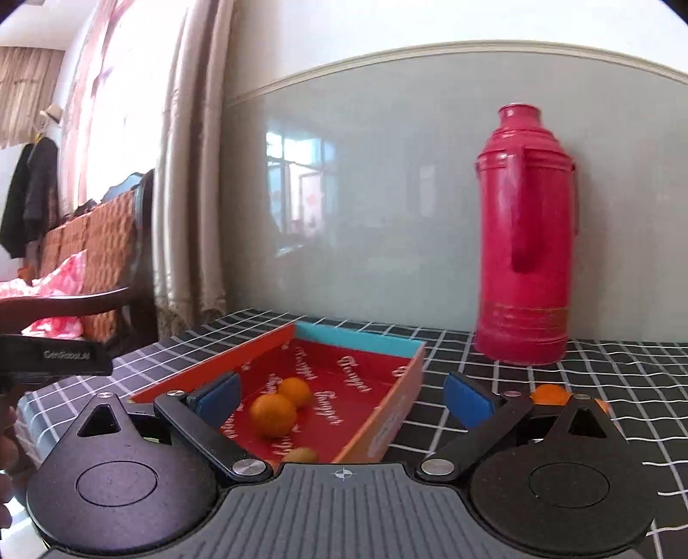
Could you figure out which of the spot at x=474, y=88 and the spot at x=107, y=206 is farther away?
The spot at x=107, y=206.
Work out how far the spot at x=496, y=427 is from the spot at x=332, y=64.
28.1 inches.
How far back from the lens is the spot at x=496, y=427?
2.7 inches.
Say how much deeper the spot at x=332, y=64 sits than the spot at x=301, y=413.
10.4 inches.
